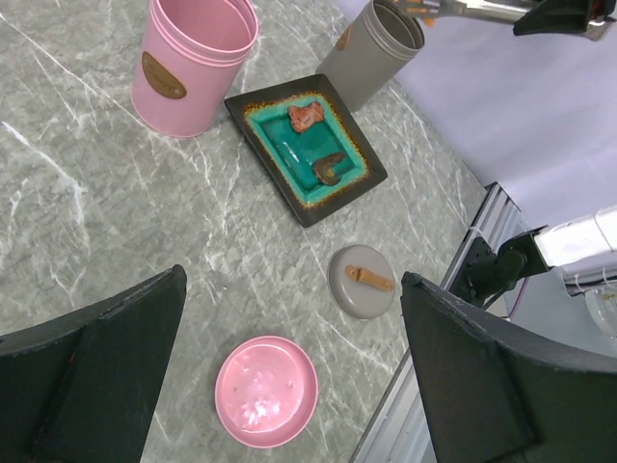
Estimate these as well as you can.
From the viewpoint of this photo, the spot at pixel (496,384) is 2.9 inches away.
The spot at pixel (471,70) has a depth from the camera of 29.3 inches.
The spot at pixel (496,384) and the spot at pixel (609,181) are 34.0 inches apart.
